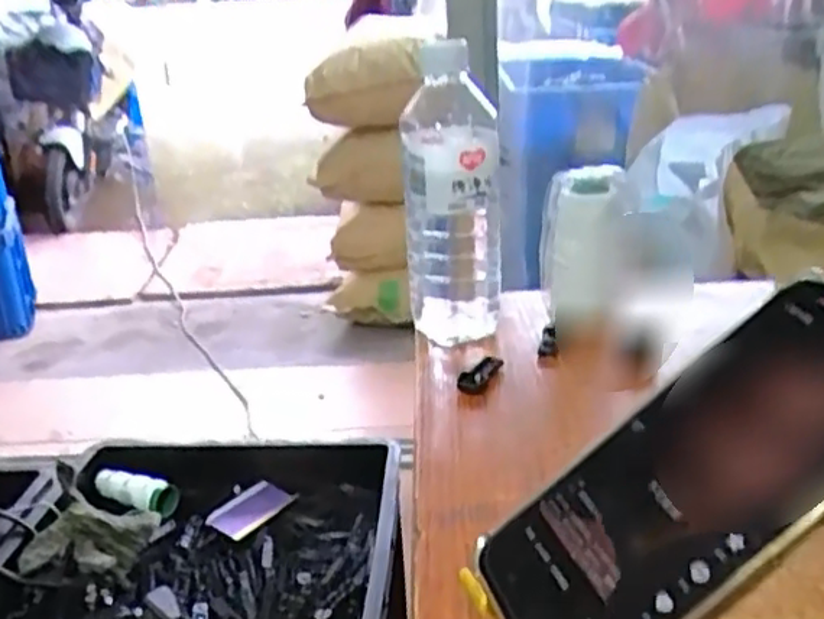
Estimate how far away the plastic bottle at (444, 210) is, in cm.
60.1
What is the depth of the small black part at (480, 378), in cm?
55.3
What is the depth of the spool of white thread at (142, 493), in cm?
101.6
